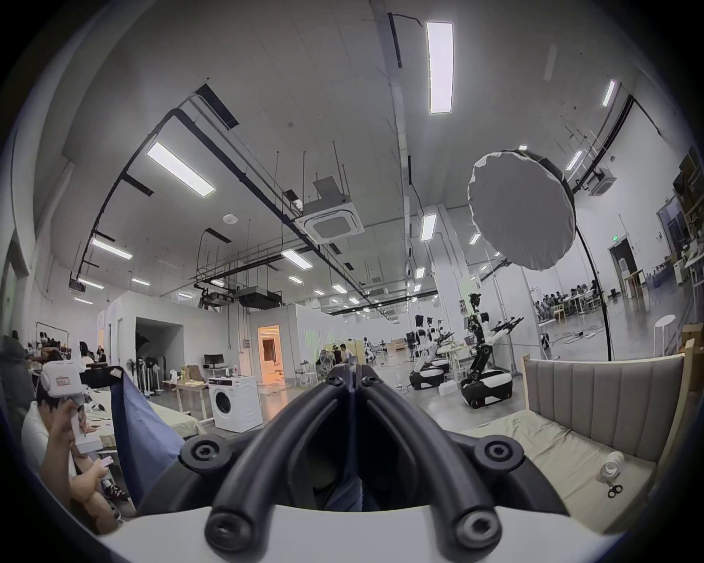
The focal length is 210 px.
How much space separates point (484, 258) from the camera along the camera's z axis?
8.089 metres

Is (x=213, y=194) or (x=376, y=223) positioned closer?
(x=213, y=194)

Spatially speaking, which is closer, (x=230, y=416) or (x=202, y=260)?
(x=230, y=416)

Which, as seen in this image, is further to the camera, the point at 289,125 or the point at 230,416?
the point at 289,125

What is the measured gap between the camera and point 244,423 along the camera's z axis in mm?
2356

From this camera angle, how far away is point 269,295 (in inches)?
294.81

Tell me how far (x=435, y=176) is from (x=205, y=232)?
7.756 metres

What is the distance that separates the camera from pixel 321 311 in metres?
8.822

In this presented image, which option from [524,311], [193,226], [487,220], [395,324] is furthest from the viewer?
[395,324]

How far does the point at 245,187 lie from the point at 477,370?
6277mm

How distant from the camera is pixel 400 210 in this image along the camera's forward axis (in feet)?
22.751

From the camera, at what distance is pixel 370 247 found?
880.7cm

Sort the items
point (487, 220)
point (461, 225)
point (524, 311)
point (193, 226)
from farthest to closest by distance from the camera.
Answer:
1. point (461, 225)
2. point (193, 226)
3. point (524, 311)
4. point (487, 220)

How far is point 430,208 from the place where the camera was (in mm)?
6951

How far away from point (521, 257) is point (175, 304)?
8599mm

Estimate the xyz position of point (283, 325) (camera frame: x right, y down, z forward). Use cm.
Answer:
(-264.9, 166.6, 768.7)

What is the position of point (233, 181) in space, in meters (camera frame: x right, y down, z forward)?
(-3.011, -2.567, 4.363)

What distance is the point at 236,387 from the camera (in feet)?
8.169

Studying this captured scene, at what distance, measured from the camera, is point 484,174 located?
1.038m

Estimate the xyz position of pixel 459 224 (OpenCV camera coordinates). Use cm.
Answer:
(414.5, -224.0, 718.8)

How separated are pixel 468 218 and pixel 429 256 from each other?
8.333 feet

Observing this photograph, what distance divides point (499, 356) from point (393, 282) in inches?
243.53

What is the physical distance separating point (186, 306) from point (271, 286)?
368.5 centimetres
